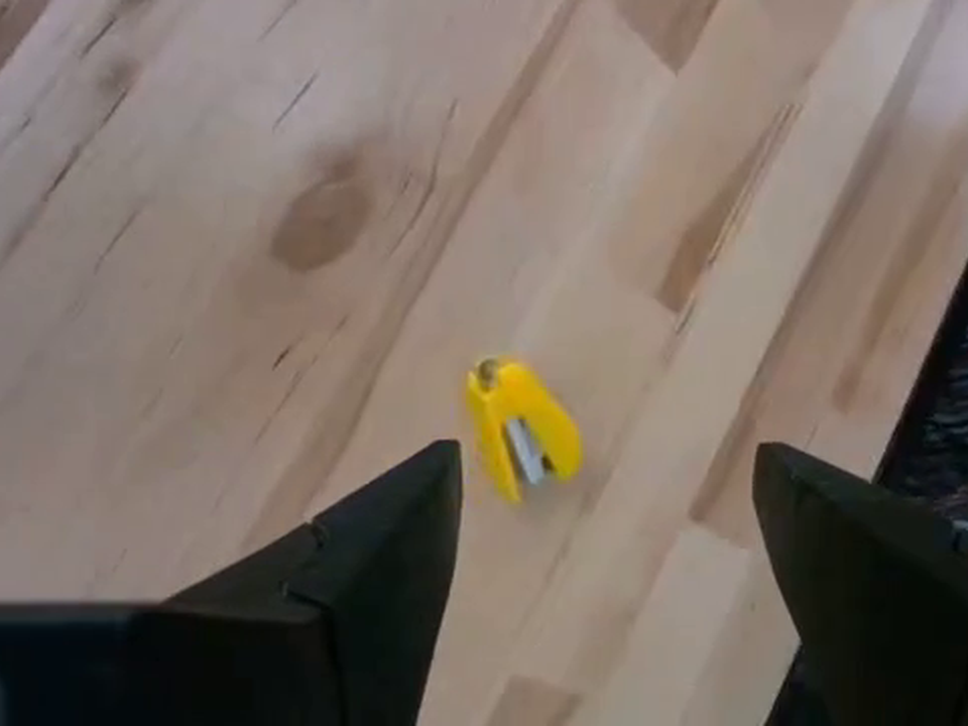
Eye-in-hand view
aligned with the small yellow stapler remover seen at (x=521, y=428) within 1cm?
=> No.
